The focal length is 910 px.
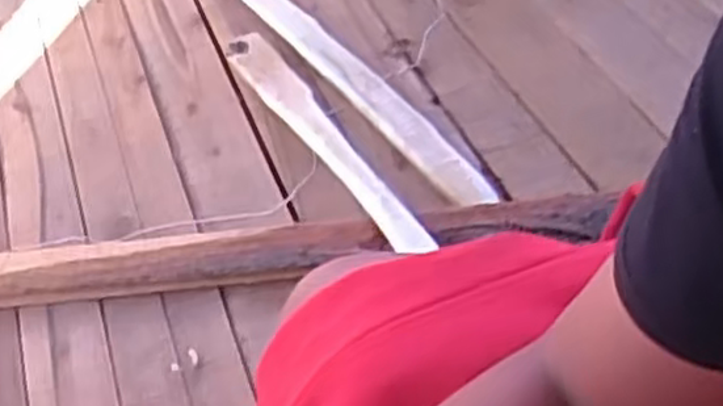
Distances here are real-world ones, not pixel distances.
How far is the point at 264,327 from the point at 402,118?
28.5 cm

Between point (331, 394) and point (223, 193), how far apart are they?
41.5 centimetres

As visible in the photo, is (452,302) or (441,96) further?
(441,96)

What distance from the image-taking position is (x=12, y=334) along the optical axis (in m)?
0.774

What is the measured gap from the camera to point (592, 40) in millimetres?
1014

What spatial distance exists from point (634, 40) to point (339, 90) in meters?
0.338

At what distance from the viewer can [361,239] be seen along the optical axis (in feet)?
2.572

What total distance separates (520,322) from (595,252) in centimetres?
7.2

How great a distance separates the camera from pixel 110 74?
1018 mm

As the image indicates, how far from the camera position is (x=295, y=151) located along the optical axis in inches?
35.82

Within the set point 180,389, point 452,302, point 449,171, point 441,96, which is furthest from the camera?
point 441,96

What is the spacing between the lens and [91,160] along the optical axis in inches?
35.79

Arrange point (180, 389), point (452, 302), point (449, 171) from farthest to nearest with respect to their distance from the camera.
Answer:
point (449, 171)
point (180, 389)
point (452, 302)

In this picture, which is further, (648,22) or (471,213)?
(648,22)

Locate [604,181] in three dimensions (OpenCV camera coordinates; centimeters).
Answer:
(22.6, -2.0, 85.6)

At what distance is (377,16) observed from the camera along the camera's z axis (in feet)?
3.492

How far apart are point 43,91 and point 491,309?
2.164 feet

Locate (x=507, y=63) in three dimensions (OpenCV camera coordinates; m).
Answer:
(0.158, -0.151, 0.996)

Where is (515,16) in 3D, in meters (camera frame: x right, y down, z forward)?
(0.176, -0.214, 1.053)

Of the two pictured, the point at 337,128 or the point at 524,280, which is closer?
the point at 524,280

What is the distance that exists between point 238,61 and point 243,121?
0.264 ft

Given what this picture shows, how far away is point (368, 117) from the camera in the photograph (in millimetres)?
932

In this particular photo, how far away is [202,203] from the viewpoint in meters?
0.885
